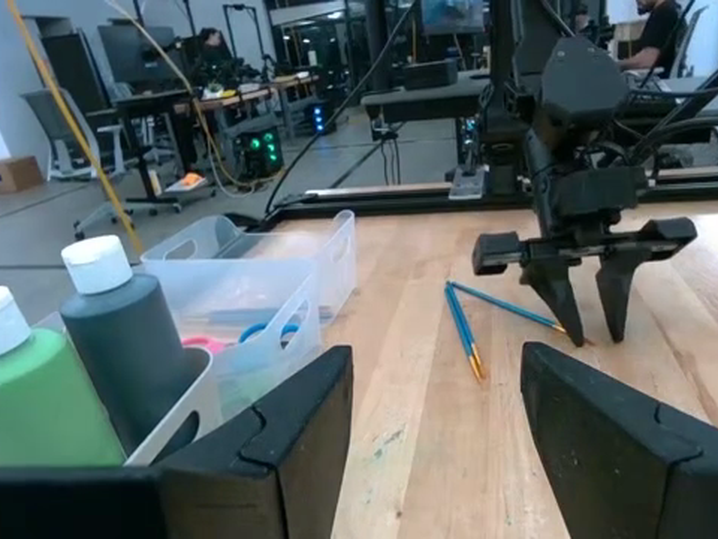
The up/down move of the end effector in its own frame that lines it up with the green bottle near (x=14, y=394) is 5.5 cm down.
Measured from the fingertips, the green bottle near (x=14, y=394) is 18.2 cm away.
